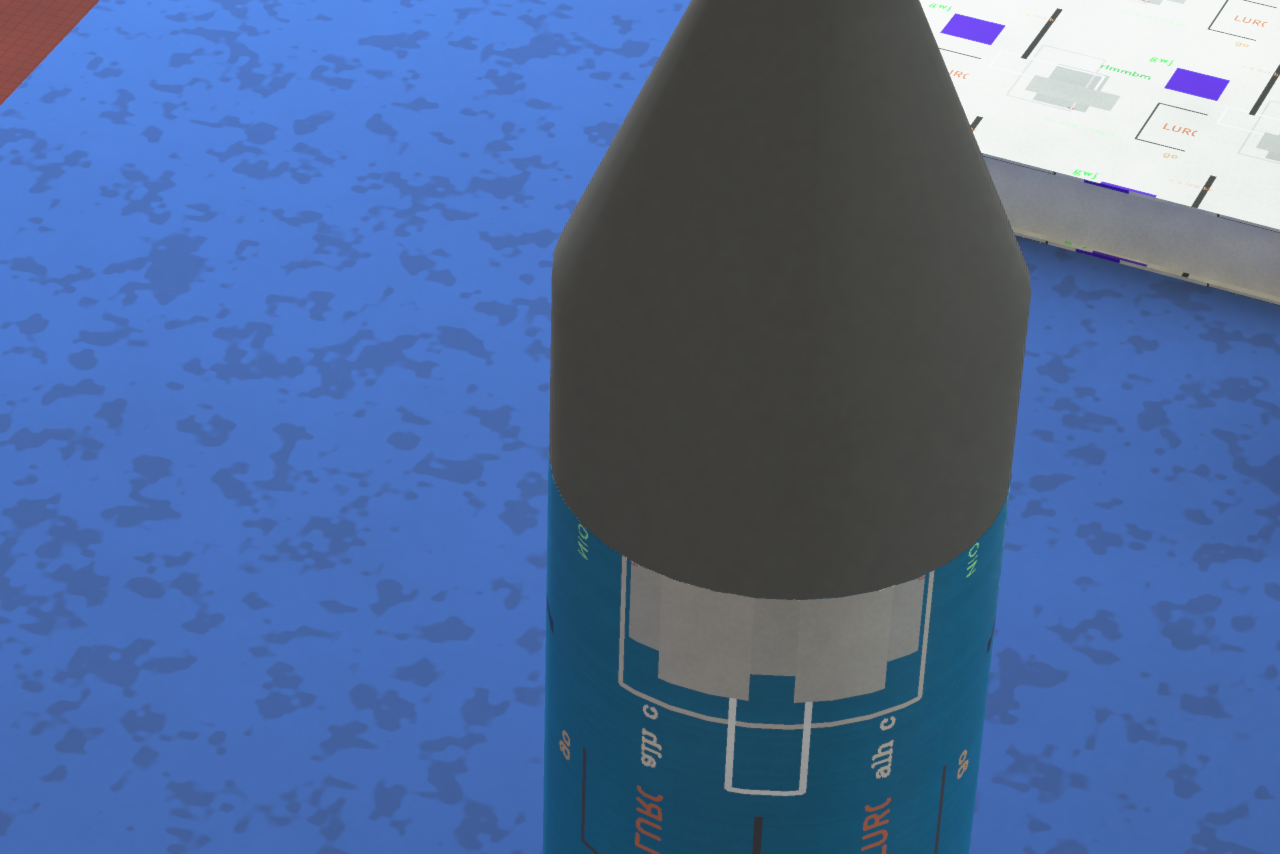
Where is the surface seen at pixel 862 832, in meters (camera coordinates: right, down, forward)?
(0.037, 0.067, 0.587)

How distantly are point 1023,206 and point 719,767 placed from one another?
36.2 cm

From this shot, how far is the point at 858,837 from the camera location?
58.7 centimetres

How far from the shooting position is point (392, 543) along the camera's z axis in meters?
0.80

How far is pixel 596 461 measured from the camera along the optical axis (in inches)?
21.90

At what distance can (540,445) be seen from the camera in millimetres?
834

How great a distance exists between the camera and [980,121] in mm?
915

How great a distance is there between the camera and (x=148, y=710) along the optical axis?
0.76m

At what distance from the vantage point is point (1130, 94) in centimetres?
92.8

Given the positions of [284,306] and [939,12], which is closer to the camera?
[284,306]

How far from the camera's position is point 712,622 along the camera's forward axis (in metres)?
0.56

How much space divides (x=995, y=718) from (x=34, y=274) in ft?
0.92

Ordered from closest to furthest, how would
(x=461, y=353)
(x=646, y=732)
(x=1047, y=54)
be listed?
(x=646, y=732) → (x=461, y=353) → (x=1047, y=54)

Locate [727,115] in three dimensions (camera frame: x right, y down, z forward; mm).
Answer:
(13, -46, 525)

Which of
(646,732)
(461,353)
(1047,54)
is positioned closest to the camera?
(646,732)

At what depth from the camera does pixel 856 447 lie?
1.762 ft

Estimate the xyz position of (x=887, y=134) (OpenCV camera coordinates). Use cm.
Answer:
(3.7, -4.3, 52.5)

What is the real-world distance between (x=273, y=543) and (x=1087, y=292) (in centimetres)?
22.4

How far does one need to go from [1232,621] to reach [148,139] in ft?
1.06

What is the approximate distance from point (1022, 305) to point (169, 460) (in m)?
0.32

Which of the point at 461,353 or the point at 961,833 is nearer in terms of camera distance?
the point at 961,833

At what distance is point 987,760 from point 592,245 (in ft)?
0.78
